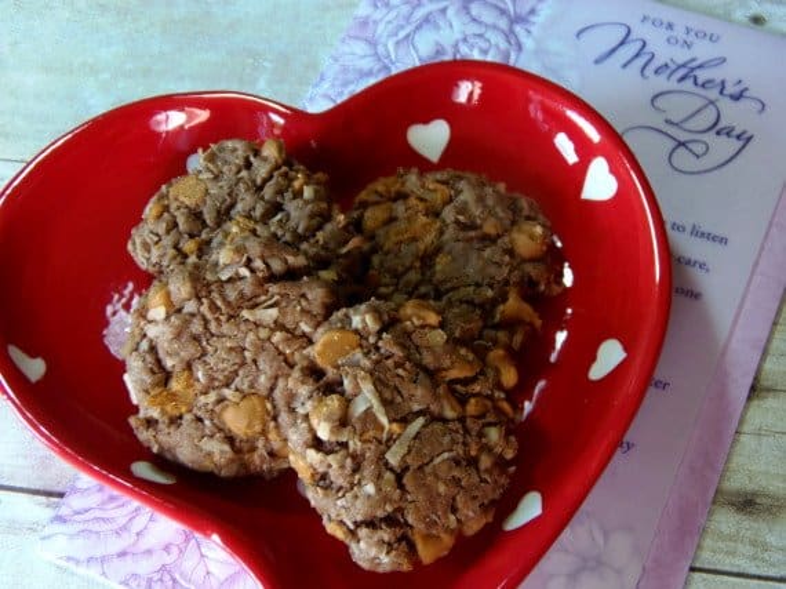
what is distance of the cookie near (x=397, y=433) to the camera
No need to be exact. ~31 centimetres
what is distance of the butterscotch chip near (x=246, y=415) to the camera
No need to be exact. ~32 centimetres
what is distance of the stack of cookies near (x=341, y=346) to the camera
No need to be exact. ~31 centimetres
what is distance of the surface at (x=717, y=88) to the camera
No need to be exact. ~40 centimetres
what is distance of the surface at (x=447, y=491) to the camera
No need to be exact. ~31 centimetres
